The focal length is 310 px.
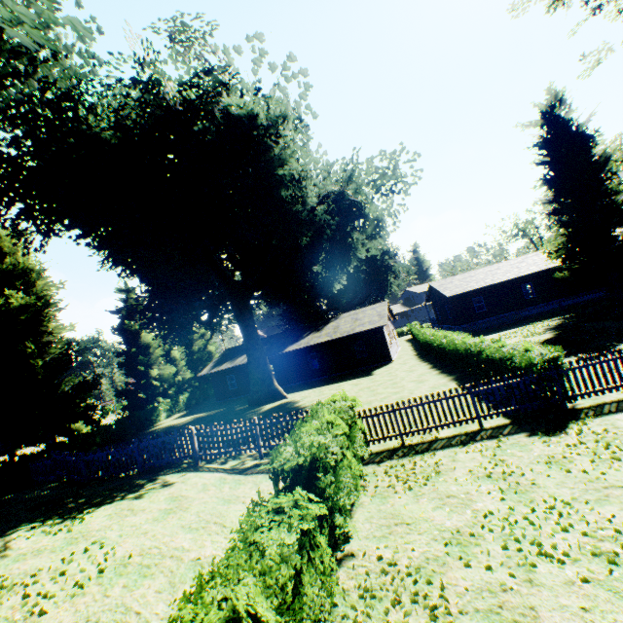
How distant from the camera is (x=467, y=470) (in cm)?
776

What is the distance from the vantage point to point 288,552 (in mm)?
3996

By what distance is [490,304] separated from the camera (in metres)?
33.3

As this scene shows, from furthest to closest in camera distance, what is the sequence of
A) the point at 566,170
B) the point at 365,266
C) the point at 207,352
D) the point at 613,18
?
the point at 207,352, the point at 365,266, the point at 566,170, the point at 613,18

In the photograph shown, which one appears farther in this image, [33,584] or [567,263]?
[567,263]

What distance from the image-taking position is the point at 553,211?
30.5 m

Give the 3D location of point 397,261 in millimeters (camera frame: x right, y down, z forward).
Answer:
(13249, -7710, 47906)

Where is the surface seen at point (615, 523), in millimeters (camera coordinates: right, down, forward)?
(4948, 3444, 5066)

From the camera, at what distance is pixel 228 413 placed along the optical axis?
2639cm

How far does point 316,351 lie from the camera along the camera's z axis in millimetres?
31250

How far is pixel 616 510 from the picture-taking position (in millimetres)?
5309

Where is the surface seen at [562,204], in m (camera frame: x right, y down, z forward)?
(23.25, -9.89, 28.89)

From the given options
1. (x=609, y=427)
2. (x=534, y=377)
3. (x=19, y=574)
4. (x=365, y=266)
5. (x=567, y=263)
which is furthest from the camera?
(x=365, y=266)

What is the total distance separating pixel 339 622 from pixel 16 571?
6282mm

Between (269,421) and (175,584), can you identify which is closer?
(175,584)

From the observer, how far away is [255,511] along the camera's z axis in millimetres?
5227

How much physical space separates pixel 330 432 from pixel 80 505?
27.3ft

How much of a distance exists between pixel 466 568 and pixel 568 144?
1444 inches

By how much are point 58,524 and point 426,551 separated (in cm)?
898

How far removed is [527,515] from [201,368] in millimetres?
45175

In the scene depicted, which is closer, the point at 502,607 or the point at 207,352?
the point at 502,607

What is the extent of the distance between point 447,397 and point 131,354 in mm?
36698

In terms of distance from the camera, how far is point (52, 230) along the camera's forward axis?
47.5 feet
